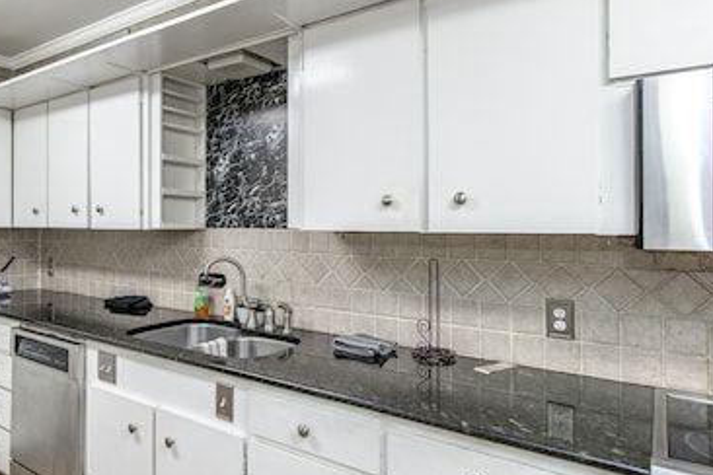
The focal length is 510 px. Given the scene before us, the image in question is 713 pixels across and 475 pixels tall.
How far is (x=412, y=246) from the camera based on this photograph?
2065mm

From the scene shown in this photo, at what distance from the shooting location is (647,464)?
1.14 meters

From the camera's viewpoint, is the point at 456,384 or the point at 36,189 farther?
the point at 36,189

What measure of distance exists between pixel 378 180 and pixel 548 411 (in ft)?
2.88

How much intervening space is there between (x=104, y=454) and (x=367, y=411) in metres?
1.34

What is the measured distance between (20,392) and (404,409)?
6.94ft

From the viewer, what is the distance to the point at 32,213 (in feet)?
9.71

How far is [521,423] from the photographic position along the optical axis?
133 cm

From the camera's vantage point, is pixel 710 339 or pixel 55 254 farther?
pixel 55 254

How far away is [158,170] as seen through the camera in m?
2.45

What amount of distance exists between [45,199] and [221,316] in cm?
142

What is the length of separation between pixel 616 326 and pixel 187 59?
2.04 metres

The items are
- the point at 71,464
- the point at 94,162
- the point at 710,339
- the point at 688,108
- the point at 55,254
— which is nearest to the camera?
the point at 688,108

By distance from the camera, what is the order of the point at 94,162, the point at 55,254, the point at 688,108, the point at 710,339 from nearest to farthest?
the point at 688,108 → the point at 710,339 → the point at 94,162 → the point at 55,254

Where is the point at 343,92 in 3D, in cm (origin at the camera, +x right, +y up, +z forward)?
(-6, 53, 186)

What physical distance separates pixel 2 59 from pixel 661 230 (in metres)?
3.85

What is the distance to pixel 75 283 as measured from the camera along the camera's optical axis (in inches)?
129

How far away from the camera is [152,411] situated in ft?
6.15

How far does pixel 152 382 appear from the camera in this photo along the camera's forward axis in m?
1.89

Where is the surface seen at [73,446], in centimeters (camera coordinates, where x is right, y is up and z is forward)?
(-130, -95, 213)

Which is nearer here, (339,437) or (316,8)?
(339,437)

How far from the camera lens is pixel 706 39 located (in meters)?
1.35

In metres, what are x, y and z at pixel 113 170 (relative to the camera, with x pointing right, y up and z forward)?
(-1.31, 0.36, 2.56)
